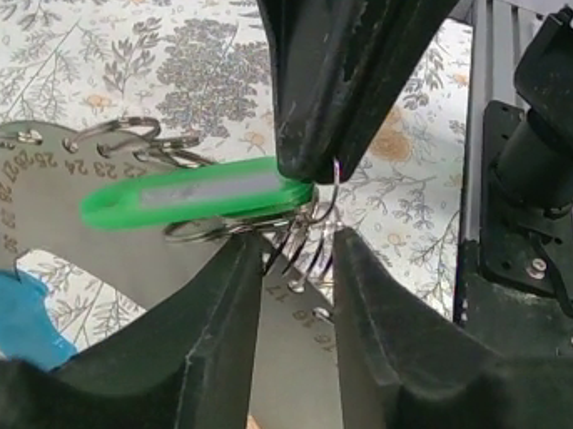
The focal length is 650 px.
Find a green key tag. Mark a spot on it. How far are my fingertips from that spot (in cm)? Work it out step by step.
Where the fingertips would meet: at (292, 238), depth ≈ 14.9 cm
Green key tag: at (248, 189), depth ≈ 13.4 cm
Ahead = object depth - fingertip depth = 13.4 - 14.9 = -1.5 cm
Right of the fingertips ≈ -0.9 cm
Down from the fingertips ≈ -1.2 cm
Distance = √(ahead² + right² + down²) = √((-1.5)² + (-0.9)² + (-1.2)²) = 2.1 cm
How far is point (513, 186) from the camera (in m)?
0.479
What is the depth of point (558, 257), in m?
0.455
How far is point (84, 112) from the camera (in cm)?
45.8
